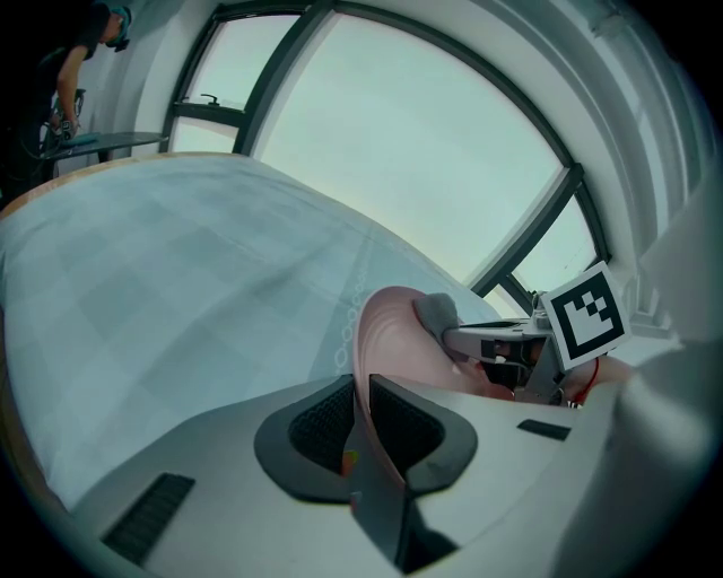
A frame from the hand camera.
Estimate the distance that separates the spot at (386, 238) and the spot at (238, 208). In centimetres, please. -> Best guess: 40 centimetres.
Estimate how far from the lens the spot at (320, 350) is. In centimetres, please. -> Looks like 13 centimetres.
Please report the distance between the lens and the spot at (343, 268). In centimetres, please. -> Looks like 25 centimetres.
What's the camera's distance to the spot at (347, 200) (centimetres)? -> Estimated at 86 centimetres.
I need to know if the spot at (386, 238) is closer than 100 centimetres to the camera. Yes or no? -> yes
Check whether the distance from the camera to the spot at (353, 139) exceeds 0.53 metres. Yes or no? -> yes
